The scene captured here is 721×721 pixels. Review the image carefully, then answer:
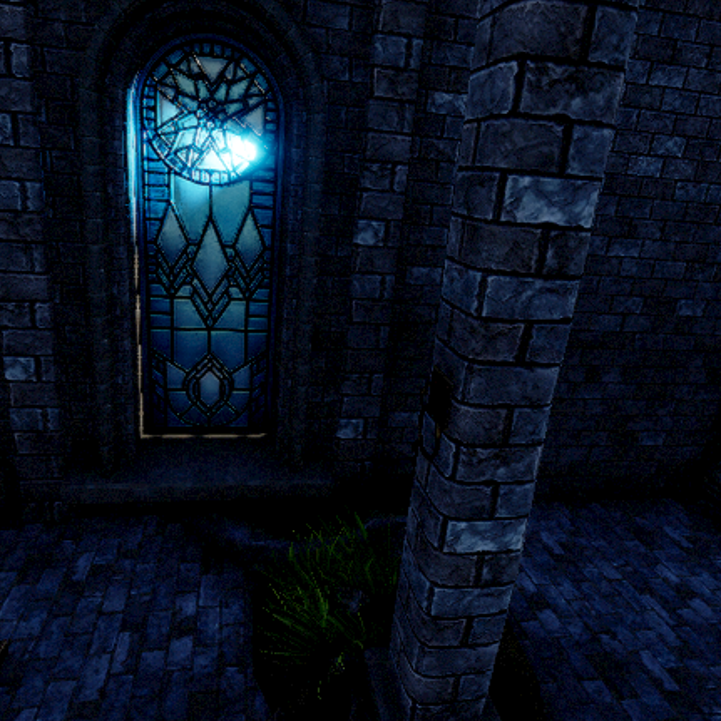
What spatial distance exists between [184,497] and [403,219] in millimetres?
3265

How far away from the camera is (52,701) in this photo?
3447mm

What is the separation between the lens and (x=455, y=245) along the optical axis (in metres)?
2.46

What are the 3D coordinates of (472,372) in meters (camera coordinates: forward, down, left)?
(2.38, 0.05, -0.49)

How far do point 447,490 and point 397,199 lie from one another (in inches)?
117

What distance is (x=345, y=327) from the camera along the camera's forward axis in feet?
16.7

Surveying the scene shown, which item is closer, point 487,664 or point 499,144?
point 499,144

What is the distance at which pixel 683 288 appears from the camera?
5.78 metres

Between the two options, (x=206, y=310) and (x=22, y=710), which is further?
(x=206, y=310)

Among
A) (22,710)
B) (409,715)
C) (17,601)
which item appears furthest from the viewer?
(17,601)

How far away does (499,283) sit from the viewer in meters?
2.23

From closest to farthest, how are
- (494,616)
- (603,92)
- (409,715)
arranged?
(603,92), (494,616), (409,715)

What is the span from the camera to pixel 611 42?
78.5 inches

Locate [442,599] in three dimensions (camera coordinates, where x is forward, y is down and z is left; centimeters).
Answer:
(276, 121, -41)

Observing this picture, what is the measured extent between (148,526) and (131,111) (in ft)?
12.6

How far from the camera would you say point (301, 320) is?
4.74 m

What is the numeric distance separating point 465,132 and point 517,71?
389 mm

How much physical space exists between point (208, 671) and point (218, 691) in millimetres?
180

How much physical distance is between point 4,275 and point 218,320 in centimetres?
182

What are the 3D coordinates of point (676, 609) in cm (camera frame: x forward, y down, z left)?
(493, 220, -279)

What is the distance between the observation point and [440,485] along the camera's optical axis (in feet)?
8.59

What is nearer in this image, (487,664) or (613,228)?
(487,664)

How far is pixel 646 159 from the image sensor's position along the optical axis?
205 inches
